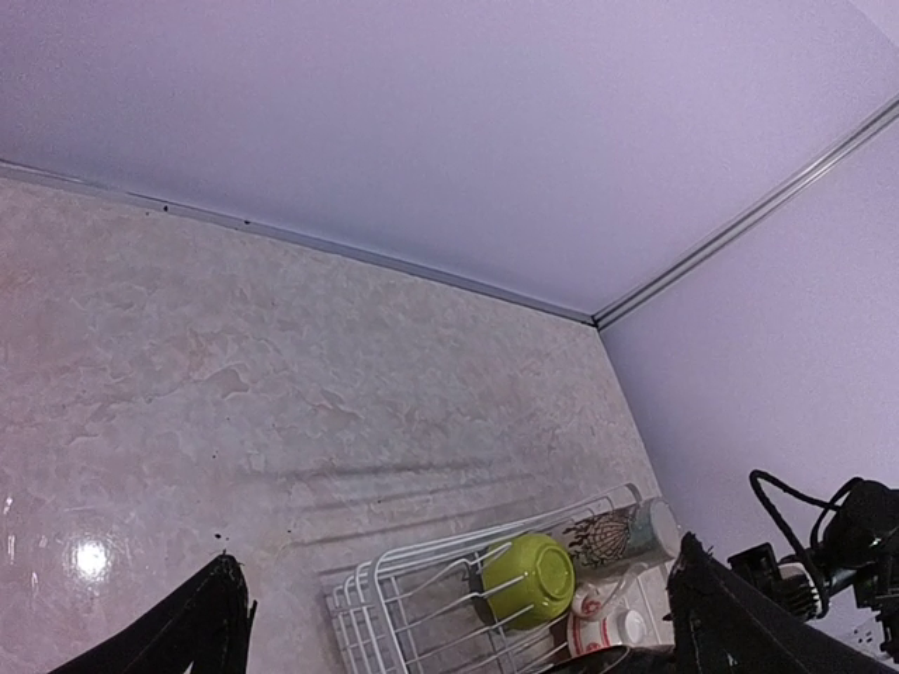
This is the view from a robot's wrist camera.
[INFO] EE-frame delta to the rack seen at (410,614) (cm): 4 to the left, then 33 down, then 20 forward
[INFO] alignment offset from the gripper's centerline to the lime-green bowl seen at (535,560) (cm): 8 to the right, then 31 down
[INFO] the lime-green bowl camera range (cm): 46
